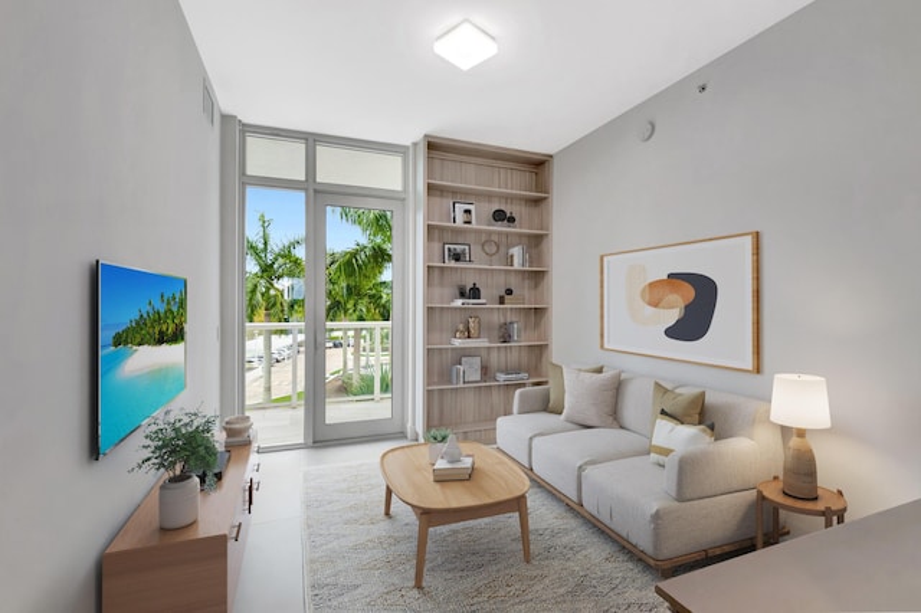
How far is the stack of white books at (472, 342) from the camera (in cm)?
436.3
